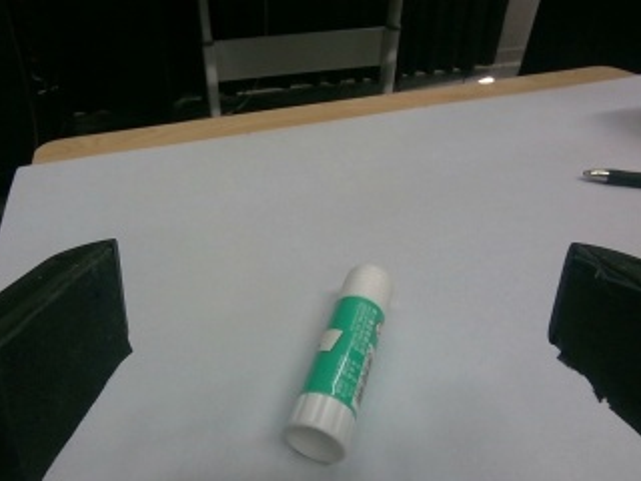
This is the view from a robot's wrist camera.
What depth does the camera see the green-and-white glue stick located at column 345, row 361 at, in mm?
Approximately 183 millimetres.

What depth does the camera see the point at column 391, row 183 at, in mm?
Approximately 350 millimetres.

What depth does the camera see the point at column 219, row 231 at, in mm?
Approximately 293 millimetres.

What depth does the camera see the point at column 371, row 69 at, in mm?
Approximately 2092 millimetres.

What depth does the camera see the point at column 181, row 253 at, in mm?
Approximately 274 millimetres.

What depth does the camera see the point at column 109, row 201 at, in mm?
Approximately 317 millimetres.

